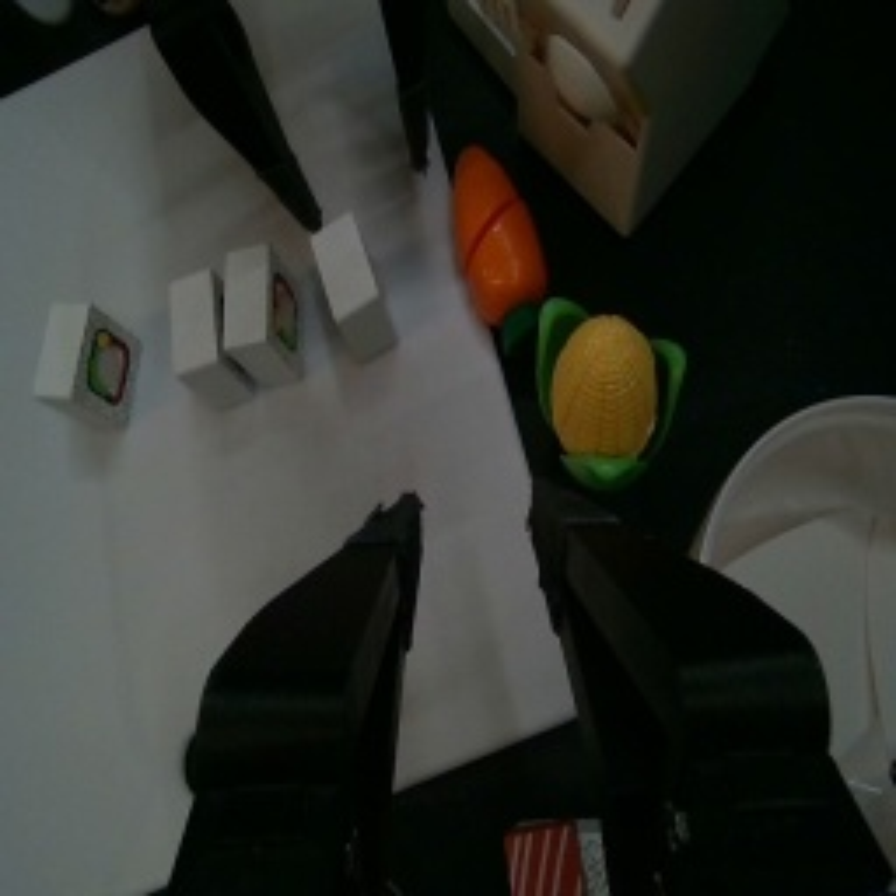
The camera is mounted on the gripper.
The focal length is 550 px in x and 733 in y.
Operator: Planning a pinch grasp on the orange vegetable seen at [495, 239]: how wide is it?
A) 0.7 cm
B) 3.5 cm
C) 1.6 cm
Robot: B
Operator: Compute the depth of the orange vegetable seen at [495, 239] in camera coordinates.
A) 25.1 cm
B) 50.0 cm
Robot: A
